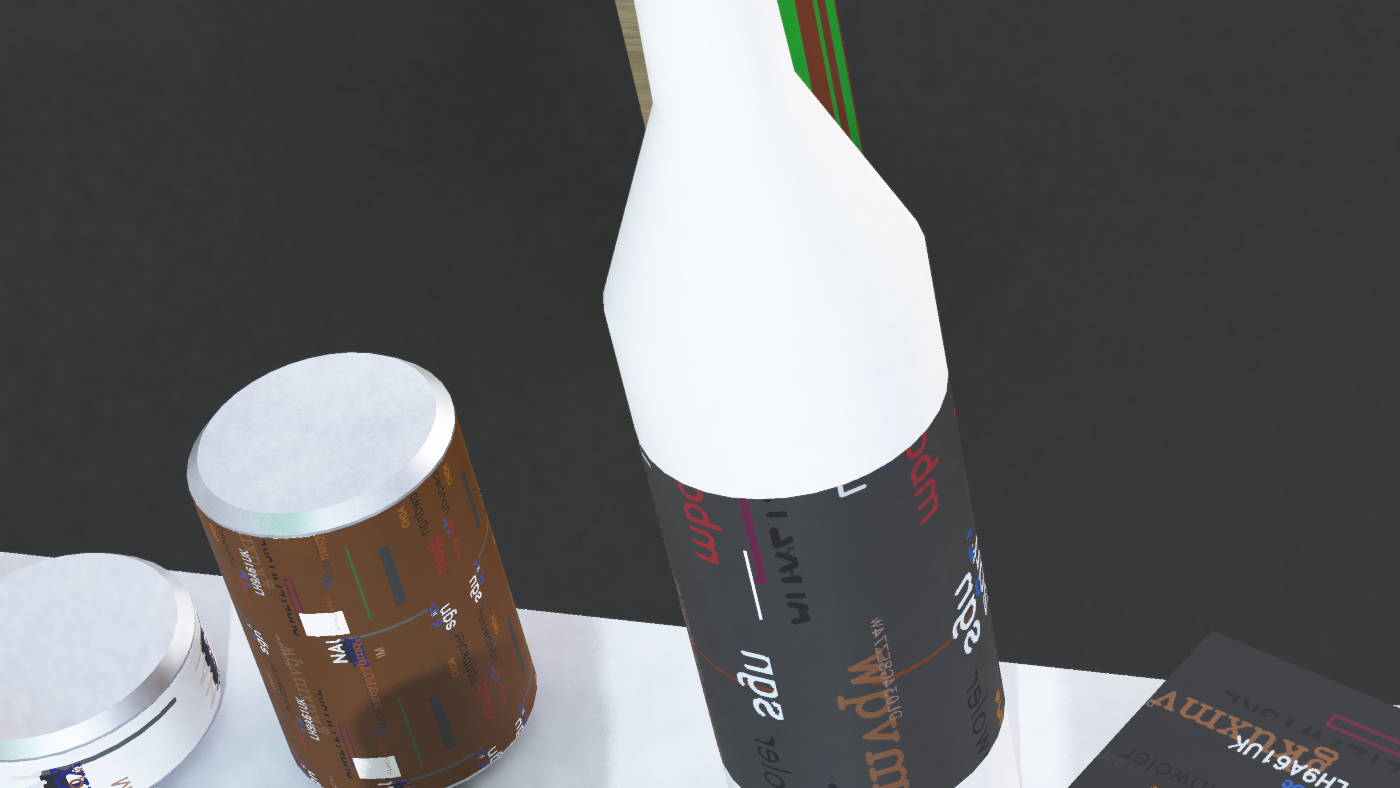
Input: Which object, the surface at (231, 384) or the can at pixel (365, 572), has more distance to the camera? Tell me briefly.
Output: My answer is the surface at (231, 384).
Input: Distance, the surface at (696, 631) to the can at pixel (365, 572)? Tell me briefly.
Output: roughly 0.10 m
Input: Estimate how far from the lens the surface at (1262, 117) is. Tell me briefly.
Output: Roughly 2.39 m.
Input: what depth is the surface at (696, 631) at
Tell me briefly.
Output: Estimated at 0.75 m.
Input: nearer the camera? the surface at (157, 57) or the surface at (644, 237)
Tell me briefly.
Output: the surface at (644, 237)
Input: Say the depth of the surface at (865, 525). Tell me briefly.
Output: It's 0.70 m away.
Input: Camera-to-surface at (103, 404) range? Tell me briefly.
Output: Estimated at 2.38 m.
